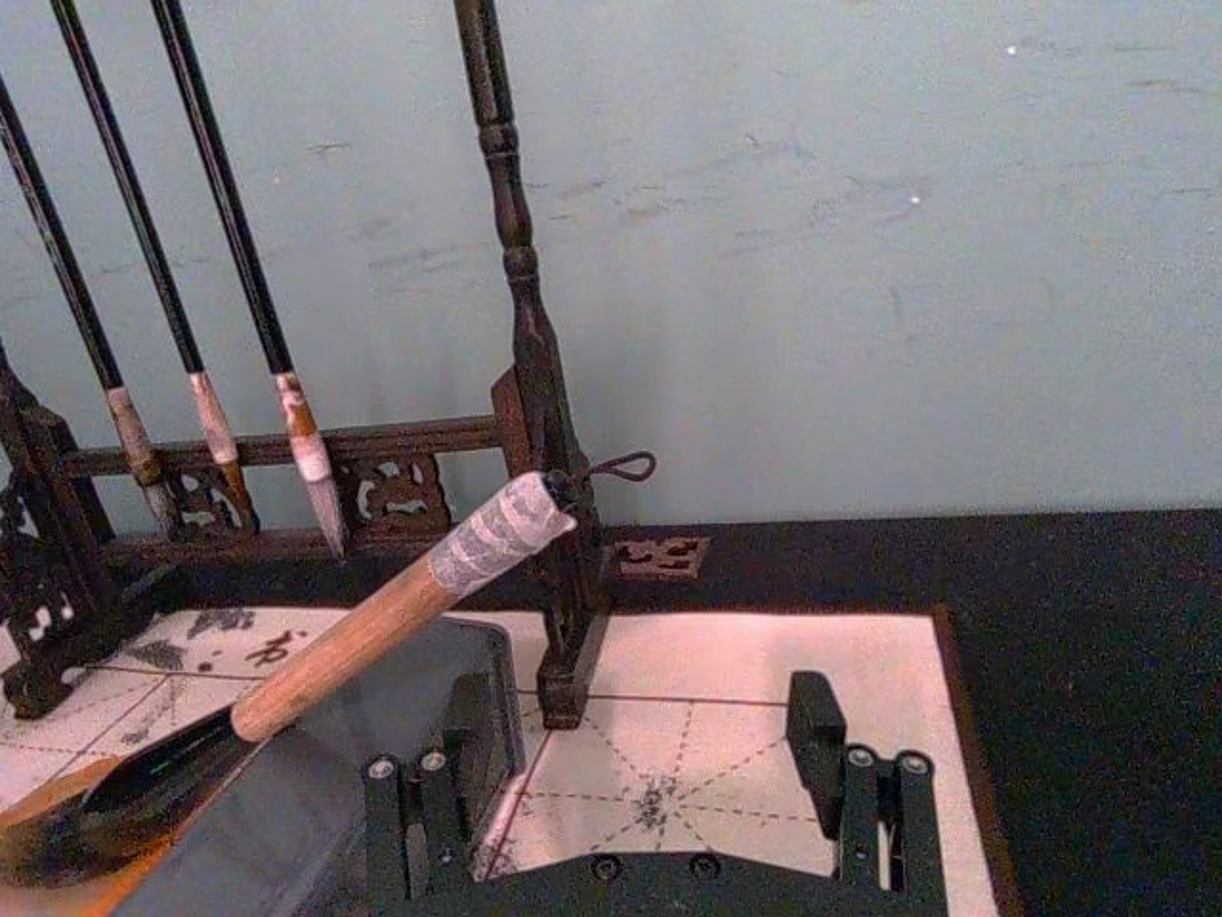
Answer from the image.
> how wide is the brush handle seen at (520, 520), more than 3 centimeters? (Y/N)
N
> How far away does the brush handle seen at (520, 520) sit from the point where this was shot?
Somewhere near 6.0 inches.
